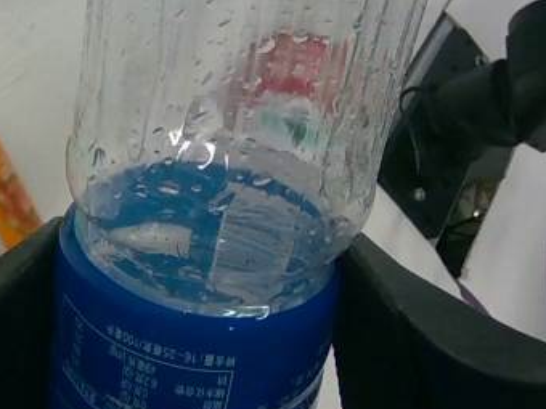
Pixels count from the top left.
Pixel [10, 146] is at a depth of 11.7 inches.
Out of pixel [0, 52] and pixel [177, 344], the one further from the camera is pixel [0, 52].
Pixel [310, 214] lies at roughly 4.6 inches from the camera.
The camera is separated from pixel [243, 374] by 4.3 inches.
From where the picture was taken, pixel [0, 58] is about 11.9 inches away.
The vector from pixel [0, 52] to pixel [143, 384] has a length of 9.8 inches.
